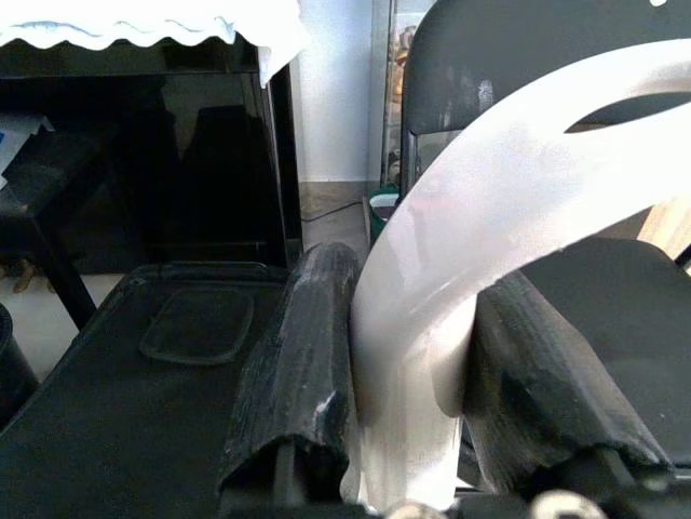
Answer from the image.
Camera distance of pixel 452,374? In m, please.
approximately 0.068 m
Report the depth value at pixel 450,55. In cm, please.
approximately 50.4 cm
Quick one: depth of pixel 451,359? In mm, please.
approximately 66 mm
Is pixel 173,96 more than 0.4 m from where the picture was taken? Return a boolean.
true
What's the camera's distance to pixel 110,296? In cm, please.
approximately 79.6 cm
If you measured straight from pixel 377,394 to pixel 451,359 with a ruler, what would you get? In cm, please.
approximately 1.3 cm
